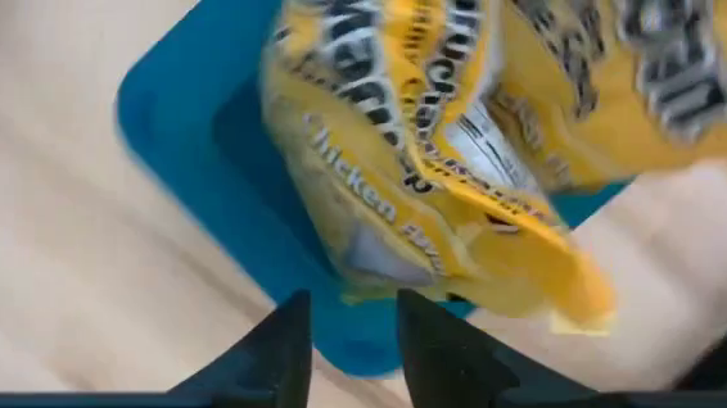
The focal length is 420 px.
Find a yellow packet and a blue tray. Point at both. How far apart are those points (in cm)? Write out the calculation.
Yellow packet: at (427, 167), depth: about 10.7 cm
Blue tray: at (189, 122), depth: about 19.0 cm
Difference across the image: about 9.3 cm
Depth difference = 19.0 - 10.7 = 8.3 cm
Straight-line distance = sqrt(difference across the image^2 + depth difference^2) = sqrt(9.3^2 + 8.3^2) = 12.5 cm
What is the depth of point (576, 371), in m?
0.212
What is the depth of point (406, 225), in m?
0.120
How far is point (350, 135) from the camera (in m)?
0.115
